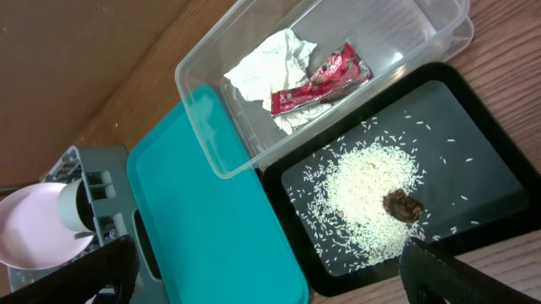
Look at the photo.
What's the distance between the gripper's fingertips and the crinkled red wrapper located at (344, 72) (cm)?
30.5 cm

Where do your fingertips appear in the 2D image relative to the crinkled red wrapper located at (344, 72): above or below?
below

